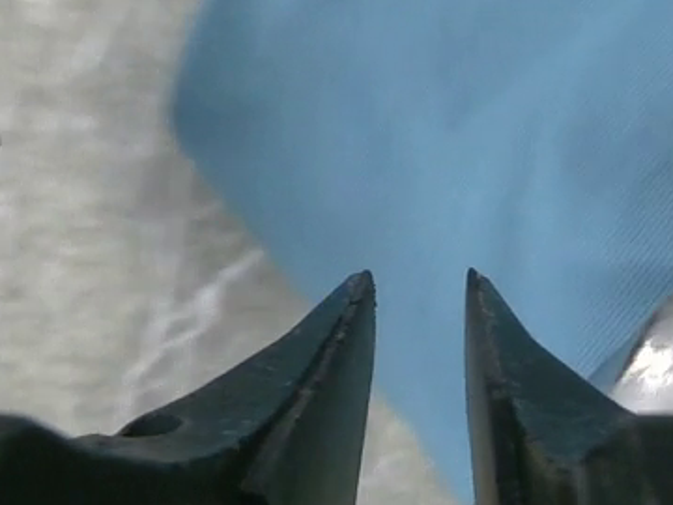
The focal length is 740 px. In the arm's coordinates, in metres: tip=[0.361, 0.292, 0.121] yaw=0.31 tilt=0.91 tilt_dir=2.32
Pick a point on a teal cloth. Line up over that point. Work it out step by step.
Teal cloth: at (475, 51)
Going straight down, the gripper lands at: (566, 241)
Error right in the image ≈ -0.033 m
Error up in the image ≈ 0.060 m
Image right, in the arm's axes = (cos(yaw), sin(yaw)) = (cos(0.31), sin(0.31)) = (0.952, 0.305)
Image up, in the arm's axes = (-sin(yaw), cos(yaw)) = (-0.305, 0.952)
Move = error right * image right + error up * image up = -0.033 * (0.952, 0.305) + 0.060 * (-0.305, 0.952) = (-0.050, 0.047) m
Target = tip + move = (0.361, 0.292) + (-0.050, 0.047) = (0.311, 0.339) m
Distance to move = sqrt((-0.050)^2 + 0.047^2) = 0.069 m
Lined up before moving (within 0.02 m)? 0.069 >= 0.02, so no
